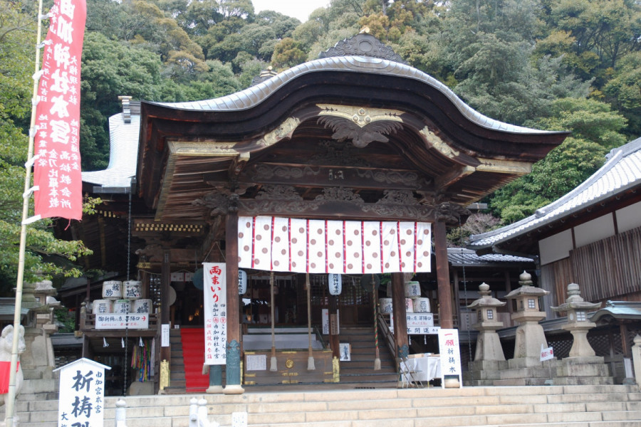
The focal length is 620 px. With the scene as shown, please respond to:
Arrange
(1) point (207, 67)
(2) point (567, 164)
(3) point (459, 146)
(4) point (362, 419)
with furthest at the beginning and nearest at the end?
(1) point (207, 67) > (2) point (567, 164) > (3) point (459, 146) > (4) point (362, 419)

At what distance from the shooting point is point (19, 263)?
6.86 meters

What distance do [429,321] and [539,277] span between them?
4.51m

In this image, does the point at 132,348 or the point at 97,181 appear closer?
the point at 97,181

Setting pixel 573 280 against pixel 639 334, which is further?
pixel 573 280

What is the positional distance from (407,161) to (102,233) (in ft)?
25.4

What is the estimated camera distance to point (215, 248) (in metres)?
13.4

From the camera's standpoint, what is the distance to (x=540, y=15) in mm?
39562

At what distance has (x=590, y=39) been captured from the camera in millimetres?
37719

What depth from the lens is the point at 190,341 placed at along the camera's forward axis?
50.0 feet

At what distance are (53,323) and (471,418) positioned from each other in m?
9.86

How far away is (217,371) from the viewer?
11430 millimetres

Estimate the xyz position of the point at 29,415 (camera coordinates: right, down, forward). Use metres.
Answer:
(-4.03, 2.80, 8.65)

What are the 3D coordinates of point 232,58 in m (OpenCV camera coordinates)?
(-7.57, -13.33, 53.75)

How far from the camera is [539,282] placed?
1839 centimetres

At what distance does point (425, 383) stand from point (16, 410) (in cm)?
796

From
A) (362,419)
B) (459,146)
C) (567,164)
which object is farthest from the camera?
(567,164)

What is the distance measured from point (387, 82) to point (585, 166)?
17653 millimetres

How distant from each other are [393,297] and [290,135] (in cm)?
505

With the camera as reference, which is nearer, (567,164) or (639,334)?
(639,334)

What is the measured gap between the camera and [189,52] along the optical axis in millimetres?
46938

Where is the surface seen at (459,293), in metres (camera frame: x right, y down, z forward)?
(4.82, 2.77, 21.62)

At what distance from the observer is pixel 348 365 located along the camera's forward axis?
15.3 metres
